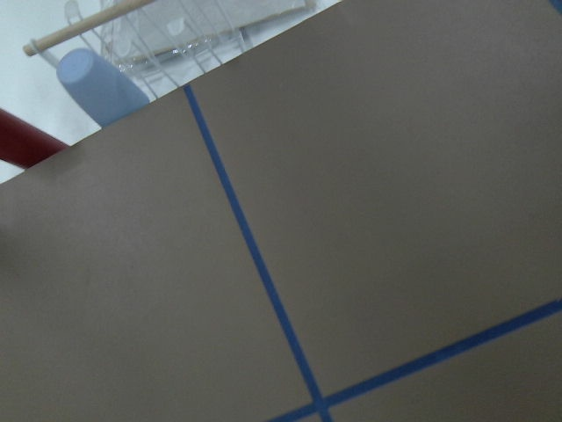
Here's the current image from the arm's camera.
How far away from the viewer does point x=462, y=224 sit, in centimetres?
39.2 cm
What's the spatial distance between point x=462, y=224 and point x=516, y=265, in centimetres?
5.8 cm
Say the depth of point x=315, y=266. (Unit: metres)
0.416 m
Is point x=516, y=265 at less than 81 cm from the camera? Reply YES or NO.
YES
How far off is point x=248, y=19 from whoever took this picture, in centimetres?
61.6 cm
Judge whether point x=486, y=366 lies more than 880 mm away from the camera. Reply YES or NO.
NO
